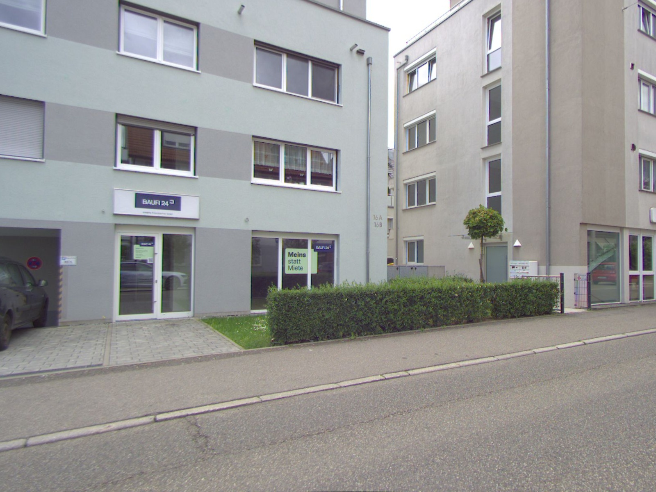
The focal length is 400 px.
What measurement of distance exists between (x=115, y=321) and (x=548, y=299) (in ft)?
36.8

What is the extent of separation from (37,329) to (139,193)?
142 inches

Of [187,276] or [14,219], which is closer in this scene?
[14,219]

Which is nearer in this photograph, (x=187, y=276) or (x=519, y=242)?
(x=187, y=276)

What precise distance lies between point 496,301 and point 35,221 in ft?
35.9

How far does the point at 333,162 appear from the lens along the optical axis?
13.3 metres

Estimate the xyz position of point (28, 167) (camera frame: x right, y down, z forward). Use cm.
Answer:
(-667, -170, 956)

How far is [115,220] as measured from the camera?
1041 cm

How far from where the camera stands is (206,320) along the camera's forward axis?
9763 mm

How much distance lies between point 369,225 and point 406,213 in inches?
257

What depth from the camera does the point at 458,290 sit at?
9211mm

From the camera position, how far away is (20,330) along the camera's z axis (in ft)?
29.5

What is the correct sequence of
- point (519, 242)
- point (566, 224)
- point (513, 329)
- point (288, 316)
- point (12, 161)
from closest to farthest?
point (288, 316) → point (513, 329) → point (12, 161) → point (566, 224) → point (519, 242)

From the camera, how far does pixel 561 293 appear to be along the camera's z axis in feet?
40.8

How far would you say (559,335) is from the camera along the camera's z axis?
795 centimetres

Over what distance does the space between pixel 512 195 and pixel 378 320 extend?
877cm

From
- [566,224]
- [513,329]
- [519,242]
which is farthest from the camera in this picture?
[519,242]

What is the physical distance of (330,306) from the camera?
7.68 meters

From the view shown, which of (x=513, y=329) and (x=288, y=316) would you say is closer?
(x=288, y=316)

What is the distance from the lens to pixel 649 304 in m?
11.9

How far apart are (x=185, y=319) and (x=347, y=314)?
4.46m

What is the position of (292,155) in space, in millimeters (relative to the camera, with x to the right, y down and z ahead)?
(-1104, -2736, 12822)

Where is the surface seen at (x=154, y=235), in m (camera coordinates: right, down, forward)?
(-4.50, -0.25, 10.89)
